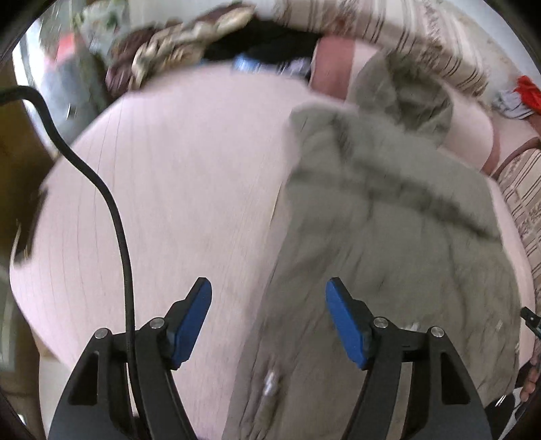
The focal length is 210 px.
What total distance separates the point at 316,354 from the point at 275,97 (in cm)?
47.7

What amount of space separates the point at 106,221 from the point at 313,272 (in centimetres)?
26.0

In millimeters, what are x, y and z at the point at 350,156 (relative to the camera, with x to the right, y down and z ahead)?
(102, -88, 240)

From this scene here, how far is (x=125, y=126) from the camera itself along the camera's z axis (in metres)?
0.33

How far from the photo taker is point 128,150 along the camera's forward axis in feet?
0.94

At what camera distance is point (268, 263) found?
8.26 inches

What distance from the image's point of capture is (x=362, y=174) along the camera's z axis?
23.2cm

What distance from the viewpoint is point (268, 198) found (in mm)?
255

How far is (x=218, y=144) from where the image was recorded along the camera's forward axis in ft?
0.99

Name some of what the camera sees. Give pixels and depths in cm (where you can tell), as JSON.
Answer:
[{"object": "olive-grey hooded puffer jacket", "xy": [389, 210], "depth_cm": 22.5}, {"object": "black cable", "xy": [112, 210]}, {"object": "pink quilted sofa seat", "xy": [175, 189], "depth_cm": 24.8}]

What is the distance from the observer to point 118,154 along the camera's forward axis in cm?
28.1

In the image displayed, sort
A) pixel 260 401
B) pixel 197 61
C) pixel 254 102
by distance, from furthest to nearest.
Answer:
pixel 197 61, pixel 254 102, pixel 260 401

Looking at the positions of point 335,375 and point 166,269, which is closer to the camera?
point 335,375

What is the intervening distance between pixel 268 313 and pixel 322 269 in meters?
0.06

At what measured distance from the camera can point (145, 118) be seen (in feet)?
1.11

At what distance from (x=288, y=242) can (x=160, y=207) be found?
16.4 cm

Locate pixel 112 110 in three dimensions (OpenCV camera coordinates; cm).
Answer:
(-41.9, -30.7, 37.0)

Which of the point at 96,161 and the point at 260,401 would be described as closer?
the point at 260,401
